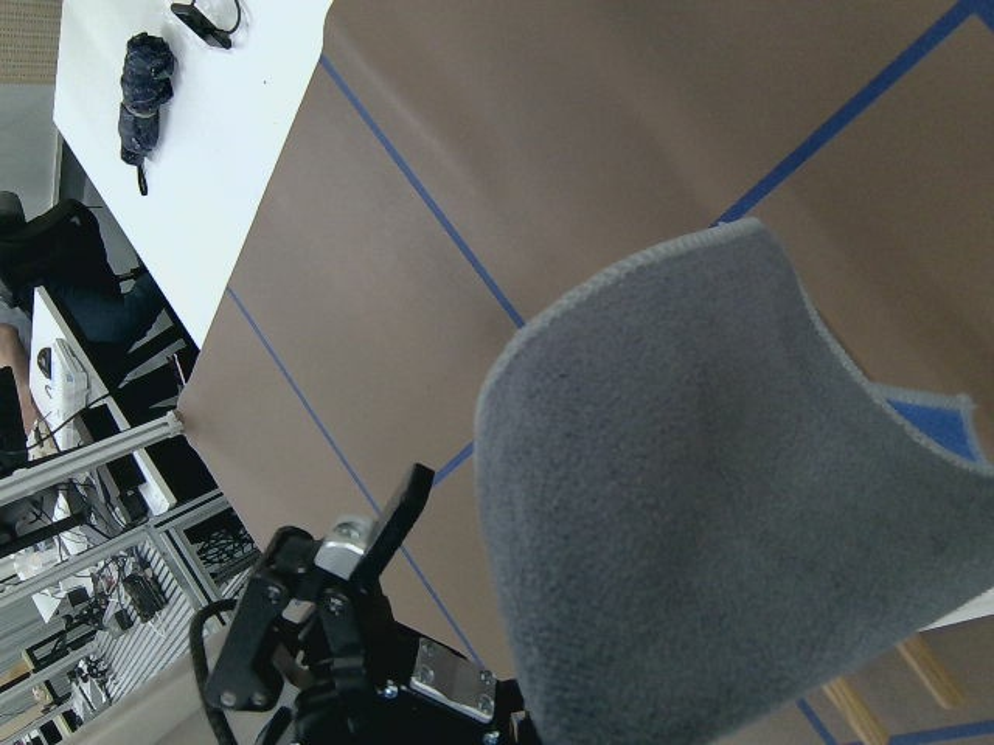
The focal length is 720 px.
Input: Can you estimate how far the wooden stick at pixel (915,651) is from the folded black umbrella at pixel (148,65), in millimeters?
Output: ~1186 mm.
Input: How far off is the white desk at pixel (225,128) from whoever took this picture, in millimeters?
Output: ~1063 mm.
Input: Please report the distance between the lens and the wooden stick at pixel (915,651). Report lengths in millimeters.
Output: ~419 mm.
